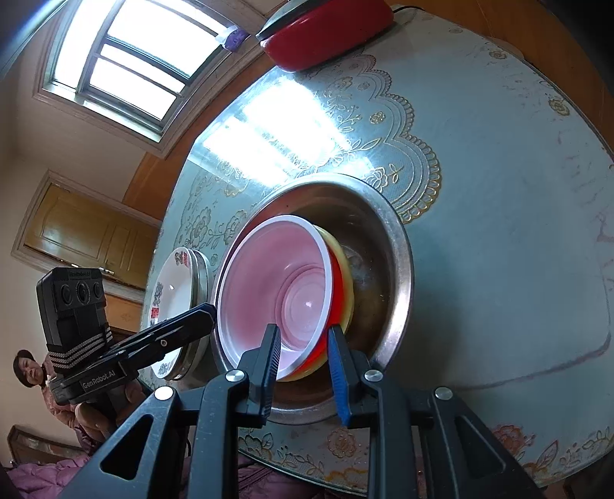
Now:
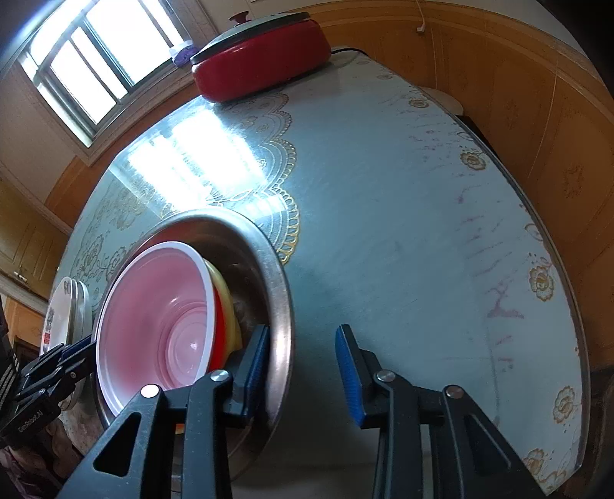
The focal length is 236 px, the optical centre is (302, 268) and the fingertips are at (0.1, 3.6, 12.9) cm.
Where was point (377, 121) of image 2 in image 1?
[471, 73]
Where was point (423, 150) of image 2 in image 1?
[519, 98]
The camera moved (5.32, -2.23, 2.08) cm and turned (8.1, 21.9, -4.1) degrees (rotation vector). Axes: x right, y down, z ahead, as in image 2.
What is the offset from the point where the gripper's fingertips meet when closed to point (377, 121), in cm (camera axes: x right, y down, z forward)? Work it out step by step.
Match in image 1: (471, 73)
Lens distortion: too large to triangulate
Estimated depth: about 22.5 cm
Right of the camera: about 8.7 cm
Down from the camera: about -17.0 cm
From the fingertips = (right, down, depth) - fingertips = (8.7, -17.0, 22.5) - (0.1, 3.6, 12.9) = (8.6, -20.6, 9.6) cm
Between the fingers? no
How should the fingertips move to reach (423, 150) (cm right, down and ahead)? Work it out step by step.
Match in image 1: (519, 98)
Lens distortion: too large to triangulate
Estimated depth: about 18.6 cm
Right of the camera: about 11.7 cm
Down from the camera: about -11.4 cm
From the fingertips = (right, down, depth) - fingertips = (11.7, -11.4, 18.6) - (0.1, 3.6, 12.9) = (11.6, -15.0, 5.7) cm
Between the fingers? no
